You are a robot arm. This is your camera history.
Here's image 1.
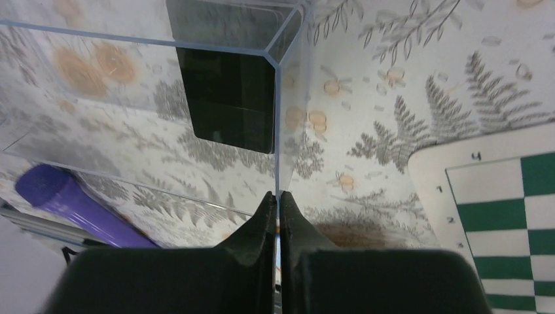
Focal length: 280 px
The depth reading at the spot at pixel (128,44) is 18 cm.
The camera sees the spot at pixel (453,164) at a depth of 17 cm.
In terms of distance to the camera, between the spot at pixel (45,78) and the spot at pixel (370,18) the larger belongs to the spot at pixel (45,78).
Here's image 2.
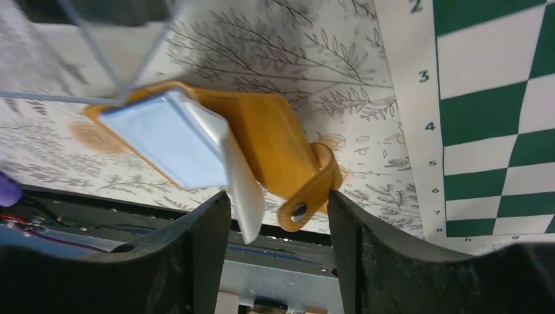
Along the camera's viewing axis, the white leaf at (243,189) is 16 cm out.
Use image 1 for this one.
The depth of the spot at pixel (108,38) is 17 cm.
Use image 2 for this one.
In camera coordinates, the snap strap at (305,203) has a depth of 15 cm.
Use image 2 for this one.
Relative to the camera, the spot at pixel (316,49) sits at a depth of 14 cm.
